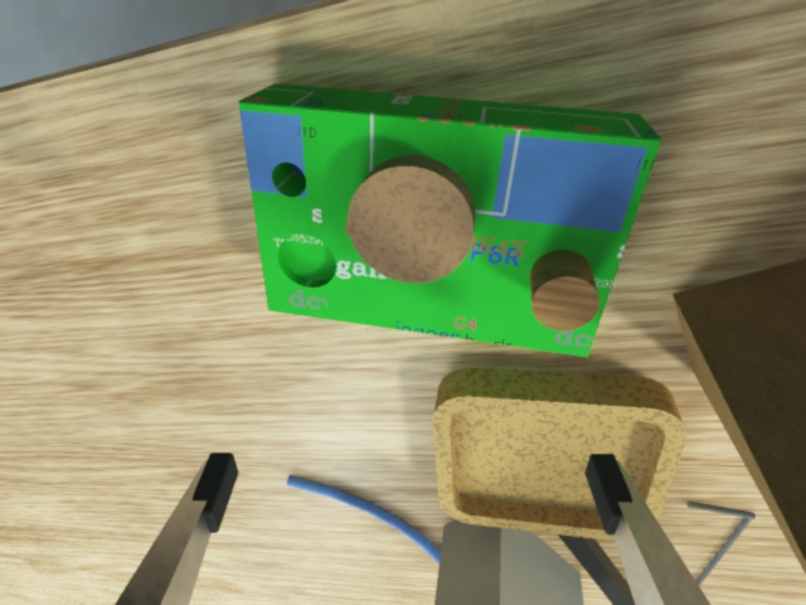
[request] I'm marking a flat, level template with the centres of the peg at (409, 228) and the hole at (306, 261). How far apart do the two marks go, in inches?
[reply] 1.7
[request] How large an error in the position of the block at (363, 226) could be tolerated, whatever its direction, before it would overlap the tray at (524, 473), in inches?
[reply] 1.3
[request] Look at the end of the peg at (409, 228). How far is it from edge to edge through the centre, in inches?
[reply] 1.5
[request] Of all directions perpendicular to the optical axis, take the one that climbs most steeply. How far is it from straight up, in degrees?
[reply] 54
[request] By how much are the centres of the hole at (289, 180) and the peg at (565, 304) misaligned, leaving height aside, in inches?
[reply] 3.7
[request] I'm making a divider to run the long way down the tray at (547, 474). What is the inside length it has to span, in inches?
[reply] 3.5
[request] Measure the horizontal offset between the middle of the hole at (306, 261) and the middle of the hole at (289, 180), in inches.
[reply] 1.2
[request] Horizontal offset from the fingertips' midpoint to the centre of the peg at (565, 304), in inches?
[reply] 2.1
